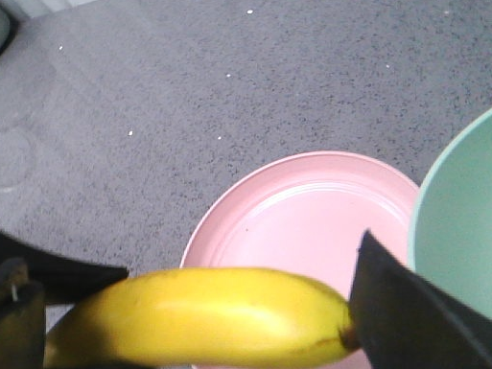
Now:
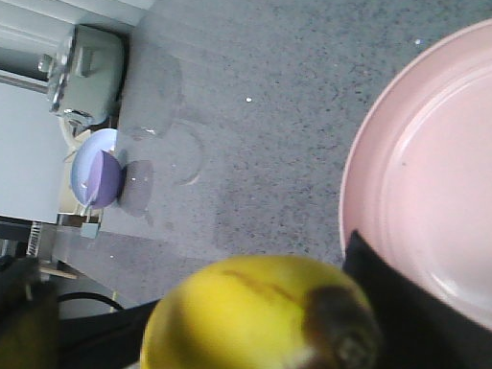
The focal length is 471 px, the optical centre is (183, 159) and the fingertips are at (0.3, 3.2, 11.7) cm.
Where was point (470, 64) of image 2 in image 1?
[318, 177]
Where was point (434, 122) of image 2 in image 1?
[280, 207]
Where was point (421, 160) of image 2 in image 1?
[260, 230]
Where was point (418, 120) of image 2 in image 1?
[269, 202]
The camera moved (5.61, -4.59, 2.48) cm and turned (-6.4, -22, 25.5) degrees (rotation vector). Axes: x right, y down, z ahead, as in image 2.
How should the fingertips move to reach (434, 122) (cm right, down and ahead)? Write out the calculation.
In image 1: (280, 207)
Lens distortion: small
Corrected for the turn = (280, 207) rotated by (6.4, 22, -25.5) degrees = (491, 59)
Disparity in y = 59 − 122 = -63 px
Pixels from centre = 59 − 159 = -100 px
Depth = (focal length × move down − pixels from centre × move ahead) ÷ disparity = (471 × (-4.59) − (-100) × 2.48) ÷ (-63) = (-2161.89 − (-248)) ÷ (-63) = -1913.89 ÷ (-63) = 30.4 cm
Right of the camera = (x − centre x) × depth ÷ focal length = (434 − 183) × 30.4 ÷ 471 = 16.2 cm
Down from the camera = (y − centre y) × depth ÷ focal length = (122 − 159) × 30.4 ÷ 471 = -2.4 cm
Offset = (right, down, depth) − fingertips = (16.2, -2.4, 30.4) − (0.3, 3.2, 11.7) = (15.9, -5.6, 18.7) cm
Would closing now pinch that exact spot? no
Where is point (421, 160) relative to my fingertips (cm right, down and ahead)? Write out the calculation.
In image 1: (260, 230)
Lens distortion: small
Corrected for the turn = (260, 230) rotated by (6.4, 22, -25.5) degrees = (478, 95)
Disparity in y = 95 − 160 = -65 px
Pixels from centre = 95 − 159 = -64 px
Depth = (focal length × move down − pixels from centre × move ahead) ÷ disparity = (471 × (-4.59) − (-64) × 2.48) ÷ (-65) = (-2161.89 − (-158.72)) ÷ (-65) = -2003.17 ÷ (-65) = 30.8 cm
Right of the camera ≈ 15.4 cm
Down from the camera ≈ 0.1 cm
Offset = (right, down, depth) − fingertips = (15.4, 0.1, 30.8) − (0.3, 3.2, 11.7) = (15.1, -3.1, 19.1) cm
Would closing now pinch that exact spot? no
